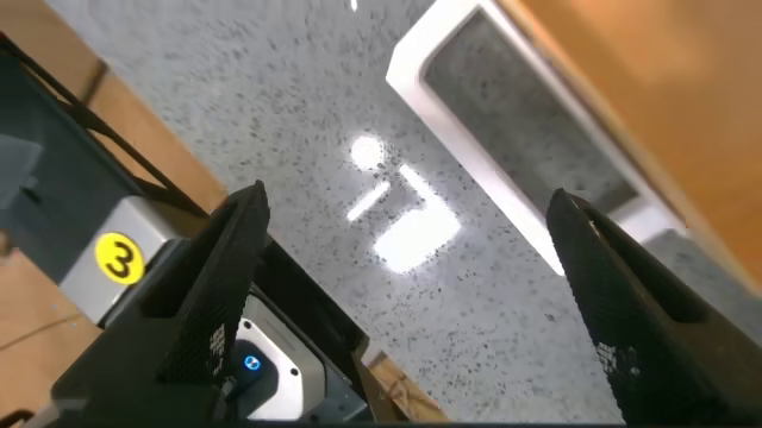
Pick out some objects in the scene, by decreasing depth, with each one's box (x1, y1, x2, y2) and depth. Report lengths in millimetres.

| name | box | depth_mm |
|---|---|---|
| orange wooden board | [89, 73, 227, 212] | 338 |
| orange wooden board | [500, 0, 762, 292] | 186 |
| white rectangular frame | [386, 0, 685, 275] | 176 |

